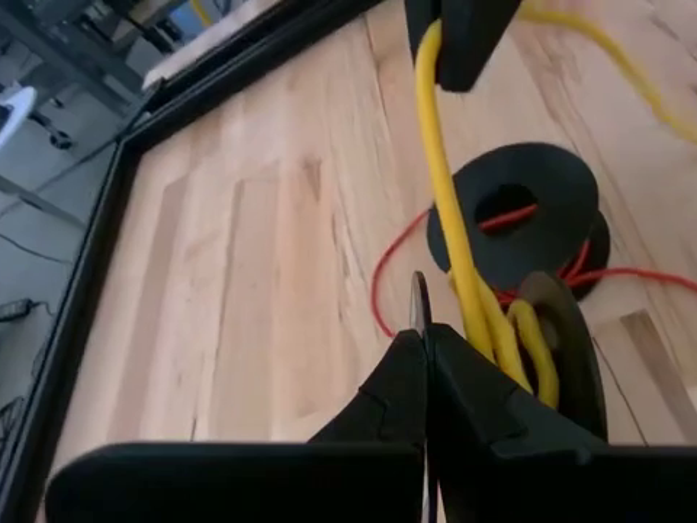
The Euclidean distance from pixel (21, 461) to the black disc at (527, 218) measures 33.9 centimetres.
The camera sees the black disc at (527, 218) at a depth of 17.7 centimetres.
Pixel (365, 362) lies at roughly 22.2 centimetres from the camera.
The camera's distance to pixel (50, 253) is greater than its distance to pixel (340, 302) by 226.8 centimetres.
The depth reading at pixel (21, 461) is 31.1 centimetres.
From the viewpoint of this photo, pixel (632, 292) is 17.0 centimetres away.
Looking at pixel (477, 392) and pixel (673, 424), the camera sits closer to pixel (477, 392).
